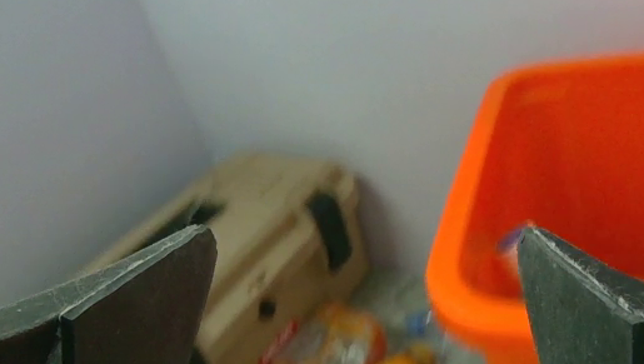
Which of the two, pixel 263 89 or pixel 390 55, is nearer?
pixel 390 55

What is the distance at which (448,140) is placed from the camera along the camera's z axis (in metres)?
0.669

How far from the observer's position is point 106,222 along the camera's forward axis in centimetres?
85.4

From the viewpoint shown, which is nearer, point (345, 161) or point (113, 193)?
point (345, 161)

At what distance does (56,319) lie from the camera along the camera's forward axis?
88mm

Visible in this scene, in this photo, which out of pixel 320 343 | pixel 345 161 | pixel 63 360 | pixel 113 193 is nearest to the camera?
pixel 63 360

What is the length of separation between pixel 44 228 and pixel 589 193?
2.278 ft

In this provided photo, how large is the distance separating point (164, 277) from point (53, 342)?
0.039 metres

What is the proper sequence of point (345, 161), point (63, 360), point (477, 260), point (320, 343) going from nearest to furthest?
1. point (63, 360)
2. point (477, 260)
3. point (320, 343)
4. point (345, 161)

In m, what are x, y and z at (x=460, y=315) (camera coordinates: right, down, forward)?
(0.066, 0.063, 0.251)

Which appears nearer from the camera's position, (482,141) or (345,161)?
(482,141)

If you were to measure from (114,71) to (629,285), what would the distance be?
0.850 metres

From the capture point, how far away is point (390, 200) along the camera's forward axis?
0.787 meters

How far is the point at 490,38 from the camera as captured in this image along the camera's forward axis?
563 millimetres

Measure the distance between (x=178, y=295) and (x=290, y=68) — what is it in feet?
2.150

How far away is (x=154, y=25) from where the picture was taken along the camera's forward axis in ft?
2.890

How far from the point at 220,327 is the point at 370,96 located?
13.10 inches

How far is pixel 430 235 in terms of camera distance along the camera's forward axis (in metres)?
0.775

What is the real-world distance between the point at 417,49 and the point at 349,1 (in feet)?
0.328

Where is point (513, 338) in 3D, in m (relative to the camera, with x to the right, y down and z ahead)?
(0.086, 0.070, 0.235)

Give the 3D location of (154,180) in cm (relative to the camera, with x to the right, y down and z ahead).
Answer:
(-26.5, -0.2, 90.9)

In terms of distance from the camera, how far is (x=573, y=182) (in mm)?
478

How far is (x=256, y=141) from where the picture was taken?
2.920 feet
